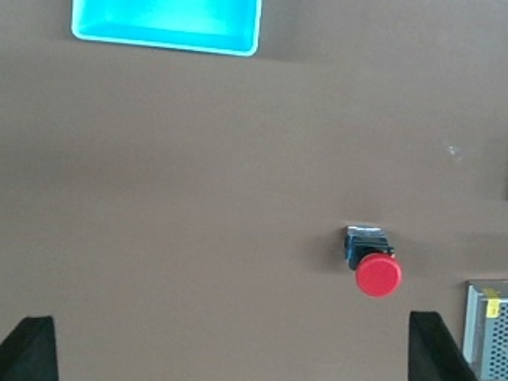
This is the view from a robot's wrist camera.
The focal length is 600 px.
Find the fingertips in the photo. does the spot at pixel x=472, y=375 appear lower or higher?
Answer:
lower
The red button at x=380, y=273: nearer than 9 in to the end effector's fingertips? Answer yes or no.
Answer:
no
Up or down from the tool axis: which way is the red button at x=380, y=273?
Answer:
down
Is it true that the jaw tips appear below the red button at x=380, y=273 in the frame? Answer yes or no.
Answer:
yes
